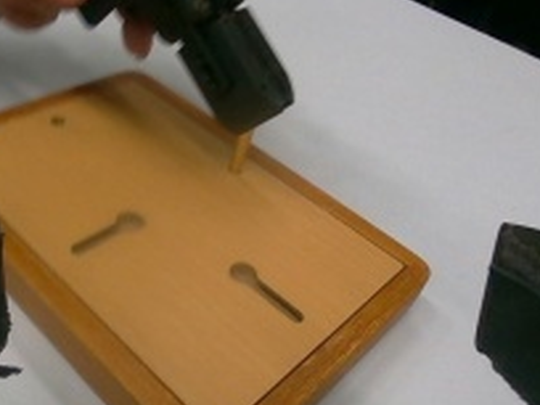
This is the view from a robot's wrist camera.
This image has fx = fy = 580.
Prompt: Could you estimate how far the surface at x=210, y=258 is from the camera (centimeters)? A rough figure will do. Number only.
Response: 20

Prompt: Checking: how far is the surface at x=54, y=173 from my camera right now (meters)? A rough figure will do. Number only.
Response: 0.21

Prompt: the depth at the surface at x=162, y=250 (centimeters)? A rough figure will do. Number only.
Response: 20

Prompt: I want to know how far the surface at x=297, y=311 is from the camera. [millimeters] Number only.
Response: 191

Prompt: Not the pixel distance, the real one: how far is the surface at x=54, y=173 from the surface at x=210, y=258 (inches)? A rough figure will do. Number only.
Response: 3

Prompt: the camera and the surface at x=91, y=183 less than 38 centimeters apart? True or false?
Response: True.

